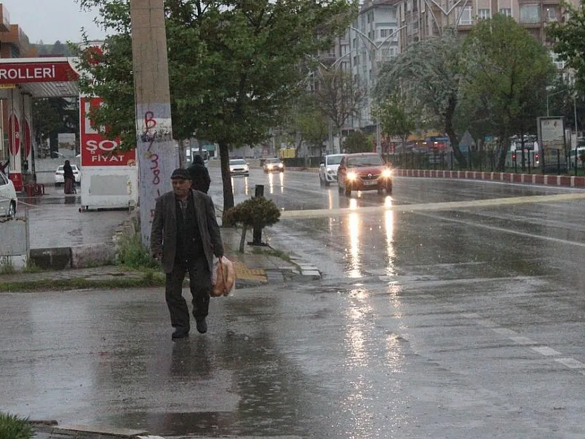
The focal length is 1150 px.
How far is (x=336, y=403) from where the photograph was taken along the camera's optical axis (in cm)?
771

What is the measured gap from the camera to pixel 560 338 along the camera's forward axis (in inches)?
402

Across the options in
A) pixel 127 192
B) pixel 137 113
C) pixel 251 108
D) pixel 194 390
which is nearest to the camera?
pixel 194 390

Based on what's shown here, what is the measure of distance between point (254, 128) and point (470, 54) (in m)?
41.6

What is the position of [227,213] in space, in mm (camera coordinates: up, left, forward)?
(114, 1169, 20855)

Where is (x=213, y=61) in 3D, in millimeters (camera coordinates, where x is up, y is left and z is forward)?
(3474, 1745, 25344)

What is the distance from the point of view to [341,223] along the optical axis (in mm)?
28313

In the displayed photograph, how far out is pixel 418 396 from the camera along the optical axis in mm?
7860

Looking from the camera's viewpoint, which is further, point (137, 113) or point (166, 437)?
point (137, 113)

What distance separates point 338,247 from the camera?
21726 mm

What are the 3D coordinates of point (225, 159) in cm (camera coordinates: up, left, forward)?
(152, 170, 2905)

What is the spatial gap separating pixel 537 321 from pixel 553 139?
4773 cm

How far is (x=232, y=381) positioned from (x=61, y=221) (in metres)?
22.1

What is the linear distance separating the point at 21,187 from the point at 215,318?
35320 millimetres

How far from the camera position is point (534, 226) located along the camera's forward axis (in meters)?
24.1

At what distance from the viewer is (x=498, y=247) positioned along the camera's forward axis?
19969 millimetres

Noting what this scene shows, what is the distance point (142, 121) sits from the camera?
16.2 meters

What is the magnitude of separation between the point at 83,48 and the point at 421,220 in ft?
32.2

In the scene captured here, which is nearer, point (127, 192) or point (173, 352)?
point (173, 352)

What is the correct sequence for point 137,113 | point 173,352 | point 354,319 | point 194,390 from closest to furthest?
point 194,390 < point 173,352 < point 354,319 < point 137,113

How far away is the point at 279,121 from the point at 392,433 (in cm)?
2193

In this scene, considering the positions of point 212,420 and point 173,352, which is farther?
point 173,352

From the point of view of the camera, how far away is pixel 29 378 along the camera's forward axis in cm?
889
